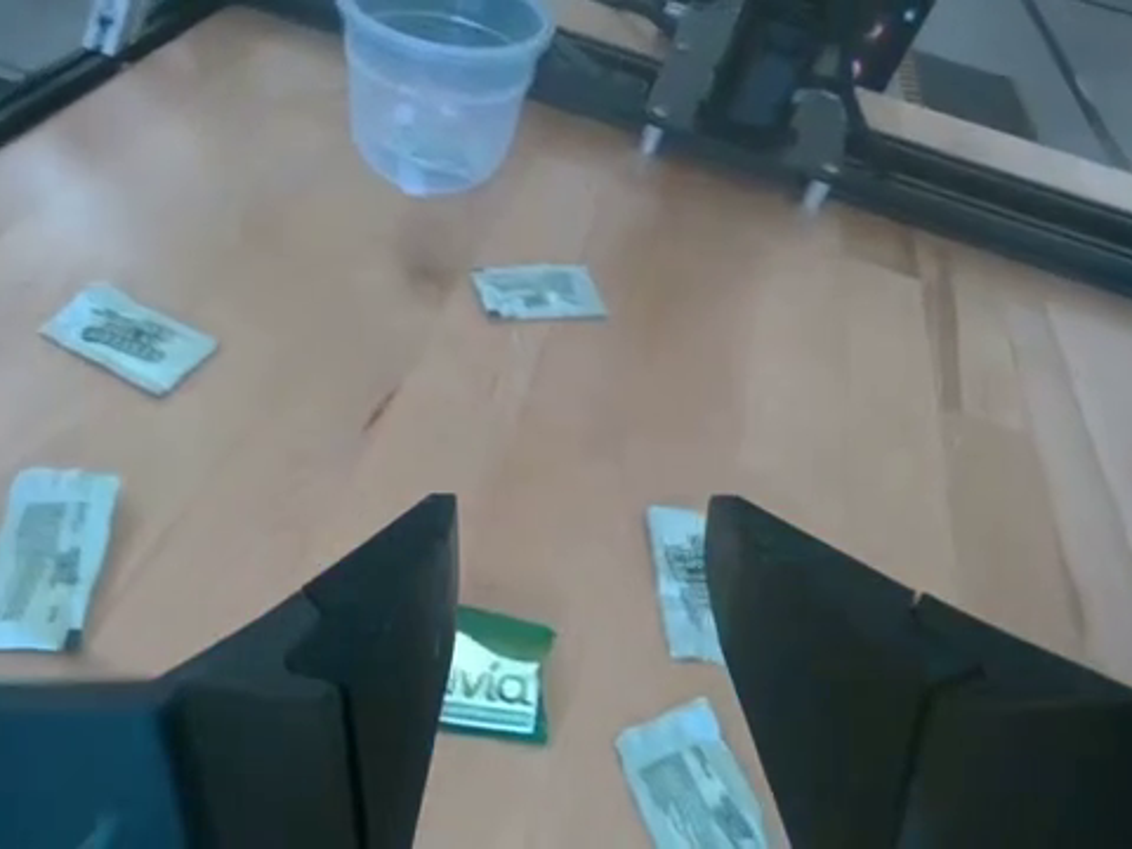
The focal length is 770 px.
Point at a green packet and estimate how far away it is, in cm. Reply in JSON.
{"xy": [496, 694], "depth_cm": 23.5}
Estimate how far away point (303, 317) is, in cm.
33.1
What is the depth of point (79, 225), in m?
0.35
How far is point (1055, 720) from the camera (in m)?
0.05
